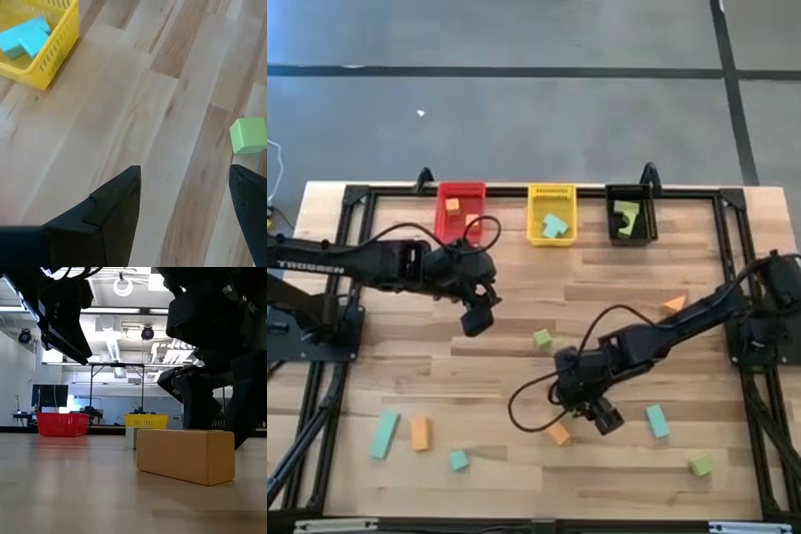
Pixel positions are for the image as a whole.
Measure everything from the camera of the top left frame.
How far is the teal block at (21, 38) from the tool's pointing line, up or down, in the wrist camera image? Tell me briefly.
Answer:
Estimate: 0.067 metres up.
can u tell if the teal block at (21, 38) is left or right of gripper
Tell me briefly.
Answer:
Left, as far as I can tell.
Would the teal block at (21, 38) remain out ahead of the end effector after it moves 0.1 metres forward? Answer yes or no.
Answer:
yes
